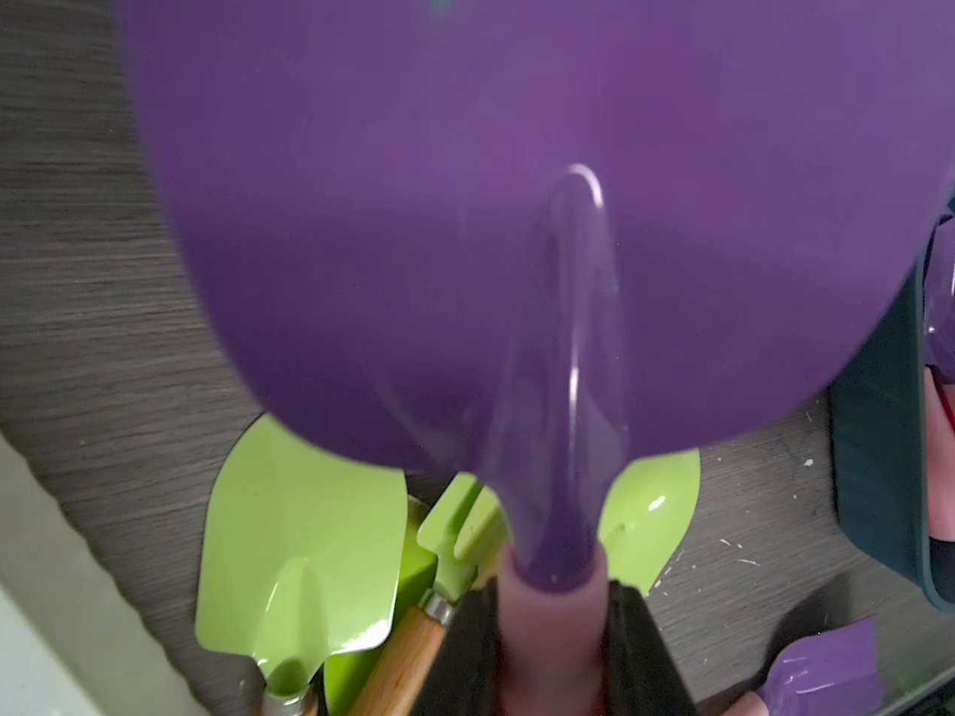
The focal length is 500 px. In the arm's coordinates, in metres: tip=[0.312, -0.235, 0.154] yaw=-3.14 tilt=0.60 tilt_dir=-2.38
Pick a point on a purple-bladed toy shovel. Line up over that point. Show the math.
Purple-bladed toy shovel: pixel (954, 286)
Going straight down, the gripper lands at: (541, 620)
Gap right in the picture: about 0.361 m
Gap up in the picture: about 0.065 m
Picture right, in the arm's axes = (cos(yaw), sin(yaw)) = (cos(-3.14), sin(-3.14)) = (-1.000, -0.002)
Picture up, in the arm's axes = (-sin(yaw), cos(yaw)) = (0.002, -1.000)
Move = gap right * picture right + gap up * picture up = 0.361 * (-1.000, -0.002) + 0.065 * (0.002, -1.000) = (-0.361, -0.066) m
Target = tip + move = (0.312, -0.235) + (-0.361, -0.066) = (-0.049, -0.301) m
Length of the move = sqrt((-0.361)^2 + (-0.066)^2) = 0.367 m
Lined up before the move (within 0.02 m)? 0.367 >= 0.02, so no
